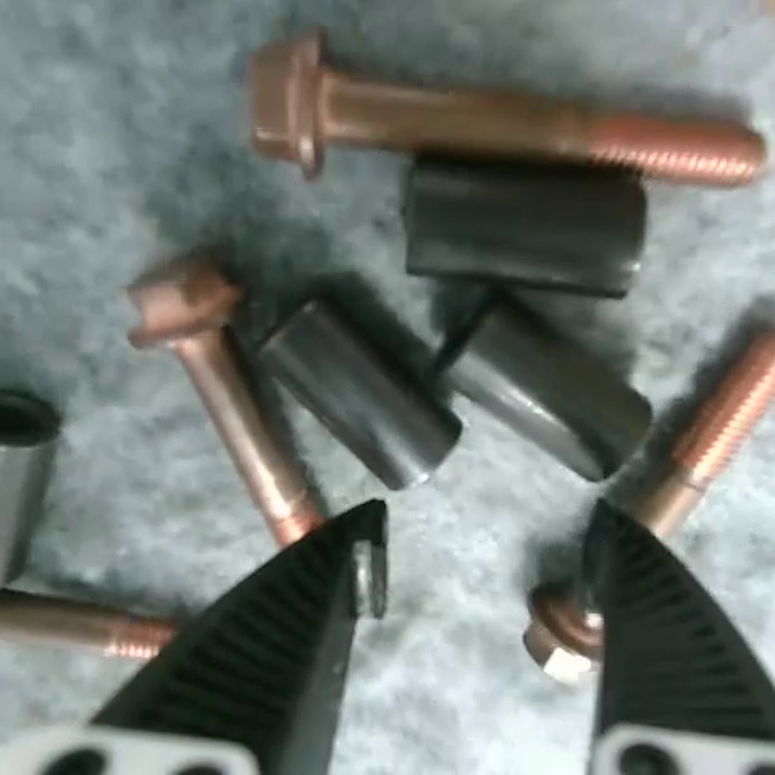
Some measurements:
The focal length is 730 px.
Width across the sleeve at (359,391), please.
A) 0.034 m
B) 0.016 m
B

How far does the sleeve at (359,391) extend at its longest?
A) 0.051 m
B) 0.034 m
B

what is distance of the sleeve at (359,391) to the camera
A) 0.116 m
B) 0.015 m
C) 0.058 m
D) 0.029 m
A

